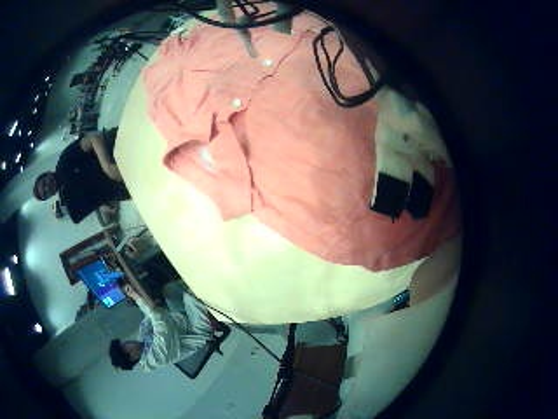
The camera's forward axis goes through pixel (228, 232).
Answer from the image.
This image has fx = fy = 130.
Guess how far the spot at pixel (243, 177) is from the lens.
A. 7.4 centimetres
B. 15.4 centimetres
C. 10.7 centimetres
B
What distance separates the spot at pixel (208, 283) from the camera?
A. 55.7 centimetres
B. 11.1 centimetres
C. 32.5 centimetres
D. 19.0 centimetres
C
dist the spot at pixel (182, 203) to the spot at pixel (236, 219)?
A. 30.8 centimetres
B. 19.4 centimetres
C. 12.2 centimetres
C
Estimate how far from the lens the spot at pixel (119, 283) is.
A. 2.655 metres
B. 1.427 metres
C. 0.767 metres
B
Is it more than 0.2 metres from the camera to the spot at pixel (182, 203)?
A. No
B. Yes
B
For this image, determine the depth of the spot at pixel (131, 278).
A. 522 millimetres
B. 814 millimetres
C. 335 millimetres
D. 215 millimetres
B
